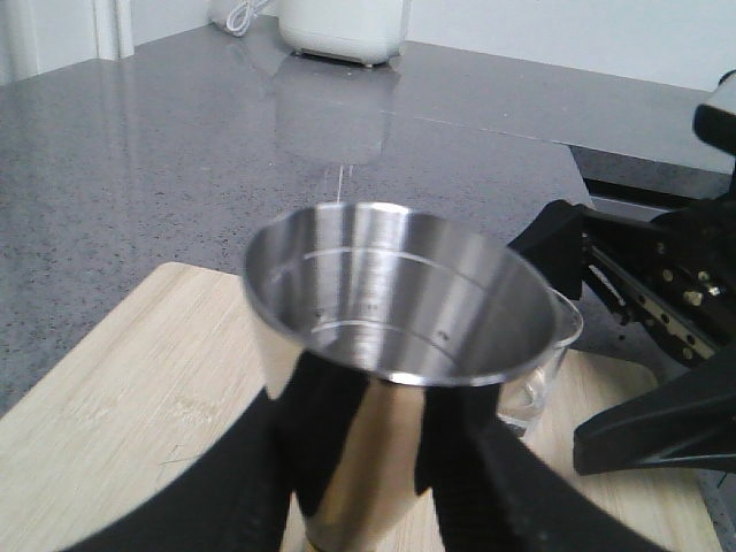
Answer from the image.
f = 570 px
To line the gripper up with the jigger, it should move 6 mm to the right and 19 mm up.
